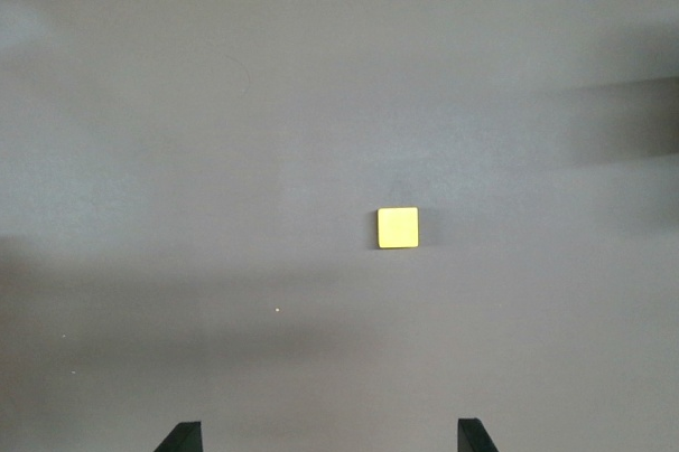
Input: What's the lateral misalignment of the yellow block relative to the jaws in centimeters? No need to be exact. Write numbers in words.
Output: Six centimetres to the right.
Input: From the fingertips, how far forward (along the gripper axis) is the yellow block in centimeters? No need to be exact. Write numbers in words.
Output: Forty centimetres.
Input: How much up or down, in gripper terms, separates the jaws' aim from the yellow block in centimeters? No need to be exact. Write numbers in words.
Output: Eight centimetres up.
